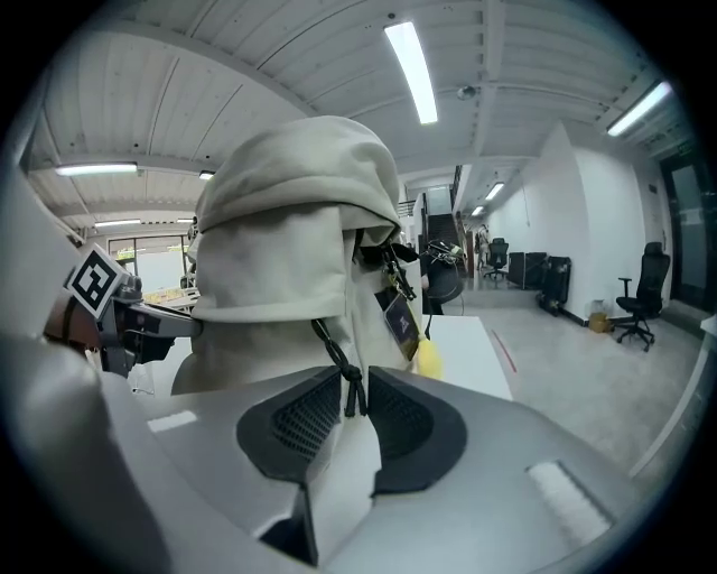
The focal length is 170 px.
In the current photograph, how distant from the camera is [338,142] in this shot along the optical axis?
13.0cm

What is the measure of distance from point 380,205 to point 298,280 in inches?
4.16

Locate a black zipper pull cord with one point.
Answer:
(354, 388)

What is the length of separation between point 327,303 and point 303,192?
93 mm

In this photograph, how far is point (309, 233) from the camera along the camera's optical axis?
13.2 cm

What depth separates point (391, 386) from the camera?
0.263 ft

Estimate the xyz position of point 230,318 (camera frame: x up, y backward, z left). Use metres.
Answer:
(-0.033, -0.139, 0.122)

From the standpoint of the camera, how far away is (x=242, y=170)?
14.5cm

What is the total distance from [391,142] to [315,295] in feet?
10.66

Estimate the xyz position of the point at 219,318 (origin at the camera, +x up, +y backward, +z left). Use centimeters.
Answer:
(-3.5, -14.2, 14.1)

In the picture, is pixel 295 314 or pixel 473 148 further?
pixel 473 148

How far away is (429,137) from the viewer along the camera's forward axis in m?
2.07

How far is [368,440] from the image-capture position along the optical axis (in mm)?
140

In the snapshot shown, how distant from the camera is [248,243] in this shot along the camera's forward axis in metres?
0.15

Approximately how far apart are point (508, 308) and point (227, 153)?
519.2cm

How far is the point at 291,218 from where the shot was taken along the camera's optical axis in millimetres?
136

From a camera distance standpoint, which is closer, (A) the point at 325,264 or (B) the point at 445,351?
(A) the point at 325,264
